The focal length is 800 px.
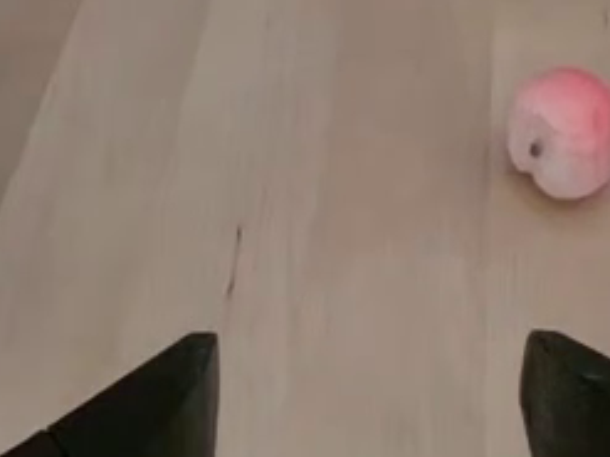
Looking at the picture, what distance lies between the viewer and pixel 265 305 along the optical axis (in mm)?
204

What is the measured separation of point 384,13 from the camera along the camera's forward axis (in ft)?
0.840

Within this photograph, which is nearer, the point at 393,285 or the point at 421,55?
the point at 393,285

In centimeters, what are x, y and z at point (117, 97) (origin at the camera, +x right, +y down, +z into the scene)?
(-5.9, -4.1, 25.1)

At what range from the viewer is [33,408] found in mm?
197

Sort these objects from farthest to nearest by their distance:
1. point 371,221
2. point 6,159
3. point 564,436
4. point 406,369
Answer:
point 6,159 > point 371,221 > point 406,369 > point 564,436

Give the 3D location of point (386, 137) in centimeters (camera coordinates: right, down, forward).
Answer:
(2.3, -2.6, 22.9)

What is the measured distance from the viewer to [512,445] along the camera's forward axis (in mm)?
177

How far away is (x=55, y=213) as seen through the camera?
0.229m

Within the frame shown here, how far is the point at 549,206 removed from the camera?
210mm

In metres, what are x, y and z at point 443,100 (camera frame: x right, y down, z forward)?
(0.040, -0.037, 0.234)

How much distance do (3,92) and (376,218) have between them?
0.431 feet

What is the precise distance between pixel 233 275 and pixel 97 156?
6.1 cm

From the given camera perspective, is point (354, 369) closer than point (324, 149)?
Yes

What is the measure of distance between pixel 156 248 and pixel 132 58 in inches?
2.95

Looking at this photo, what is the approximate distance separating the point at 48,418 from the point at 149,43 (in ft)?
0.418

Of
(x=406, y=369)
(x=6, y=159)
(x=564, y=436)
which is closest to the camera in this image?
(x=564, y=436)

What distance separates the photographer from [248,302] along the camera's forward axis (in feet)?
0.674

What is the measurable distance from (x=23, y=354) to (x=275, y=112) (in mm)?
99

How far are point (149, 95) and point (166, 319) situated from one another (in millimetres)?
80

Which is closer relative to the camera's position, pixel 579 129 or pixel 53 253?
pixel 579 129

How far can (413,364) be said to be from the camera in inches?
7.50

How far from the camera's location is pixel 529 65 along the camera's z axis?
237 mm
